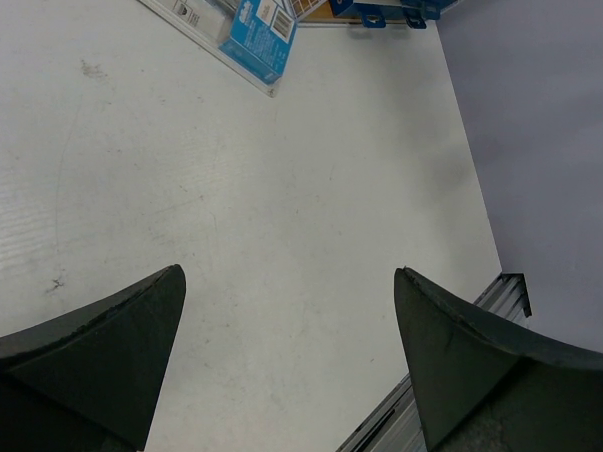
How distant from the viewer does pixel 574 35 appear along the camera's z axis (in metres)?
0.625

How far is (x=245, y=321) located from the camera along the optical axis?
0.382m

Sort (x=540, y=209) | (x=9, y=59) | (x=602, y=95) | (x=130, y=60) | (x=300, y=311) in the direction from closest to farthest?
(x=9, y=59)
(x=130, y=60)
(x=300, y=311)
(x=602, y=95)
(x=540, y=209)

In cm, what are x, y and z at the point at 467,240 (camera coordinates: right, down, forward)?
(29.6, 2.6, 69.6)

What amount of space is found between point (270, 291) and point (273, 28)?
279 millimetres

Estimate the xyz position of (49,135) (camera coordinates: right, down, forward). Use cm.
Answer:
(-18.8, -6.7, 29.1)

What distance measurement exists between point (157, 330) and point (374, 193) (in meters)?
0.446

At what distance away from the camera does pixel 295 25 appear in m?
0.443

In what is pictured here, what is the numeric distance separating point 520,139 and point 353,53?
394mm

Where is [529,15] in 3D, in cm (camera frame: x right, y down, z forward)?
(38.6, -35.6, 65.8)

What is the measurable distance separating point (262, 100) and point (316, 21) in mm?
144

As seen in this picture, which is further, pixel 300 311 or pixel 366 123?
pixel 366 123

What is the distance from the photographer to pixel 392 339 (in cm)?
52.6

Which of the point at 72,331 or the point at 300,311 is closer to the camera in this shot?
the point at 72,331

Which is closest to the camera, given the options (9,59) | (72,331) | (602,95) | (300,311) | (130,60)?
(72,331)

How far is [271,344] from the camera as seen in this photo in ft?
1.309

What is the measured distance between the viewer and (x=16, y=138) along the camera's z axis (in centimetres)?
27.8

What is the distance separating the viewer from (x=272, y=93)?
1.435 ft

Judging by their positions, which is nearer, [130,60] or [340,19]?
[130,60]

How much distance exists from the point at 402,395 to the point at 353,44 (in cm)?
48.4

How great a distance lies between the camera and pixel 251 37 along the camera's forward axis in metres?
0.399

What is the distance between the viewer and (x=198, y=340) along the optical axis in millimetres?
349

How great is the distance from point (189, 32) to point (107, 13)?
0.073m
